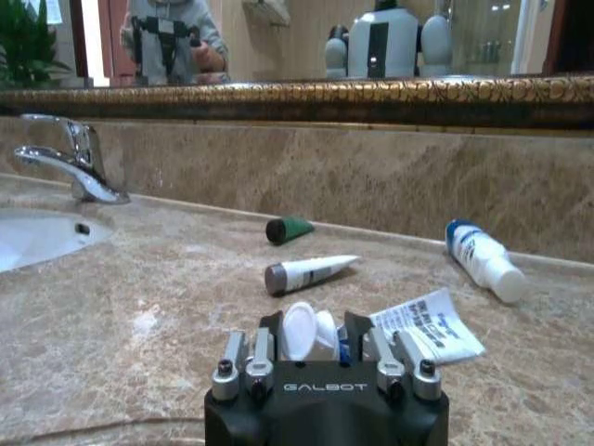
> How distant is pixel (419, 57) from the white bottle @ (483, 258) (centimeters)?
Just about 107.9 centimeters.
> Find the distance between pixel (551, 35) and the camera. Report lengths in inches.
Somewhere near 49.5 inches.
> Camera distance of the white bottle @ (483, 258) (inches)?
I'd say 12.4 inches.
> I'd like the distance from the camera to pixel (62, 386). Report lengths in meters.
Pixel (62, 386) sits about 0.186 meters away.
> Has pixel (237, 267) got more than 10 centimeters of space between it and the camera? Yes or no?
Yes
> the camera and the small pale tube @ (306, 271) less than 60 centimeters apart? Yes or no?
Yes
